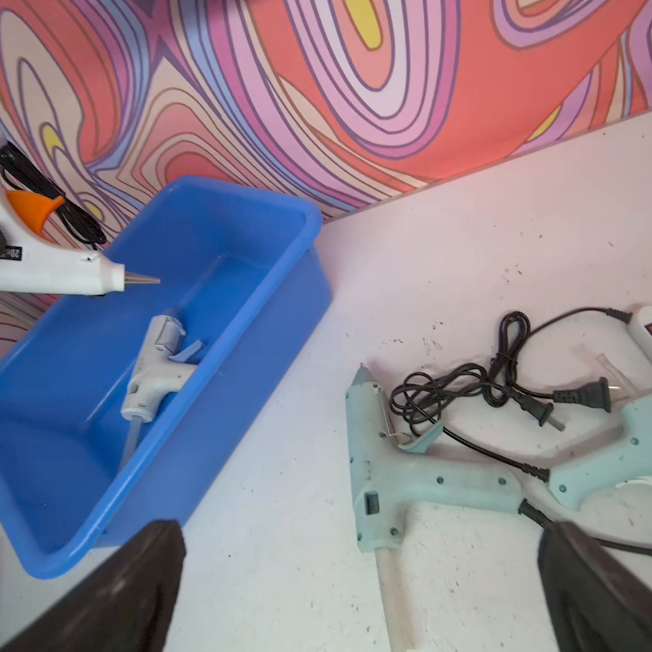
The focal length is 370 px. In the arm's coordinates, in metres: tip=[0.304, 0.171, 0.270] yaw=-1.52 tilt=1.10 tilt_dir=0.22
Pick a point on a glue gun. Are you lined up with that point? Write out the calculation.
Glue gun: pixel (50, 271)
Going straight down, the gripper lands at: (471, 592)
Error right in the picture ≈ -0.237 m
Error up in the picture ≈ 0.164 m
Picture right, in the arm's axes = (cos(yaw), sin(yaw)) = (cos(-1.52), sin(-1.52)) = (0.051, -0.999)
Picture up, in the arm's axes = (-sin(yaw), cos(yaw)) = (0.999, 0.051)
Move = error right × picture right + error up × picture up = -0.237 × (0.051, -0.999) + 0.164 × (0.999, 0.051) = (0.152, 0.245) m
Goal = tip + move = (0.304, 0.171) + (0.152, 0.245) = (0.456, 0.416) m
Length of the move = √(0.152² + 0.245²) = 0.288 m
Lined up (within 0.02 m)? 0.288 ≥ 0.02, so no
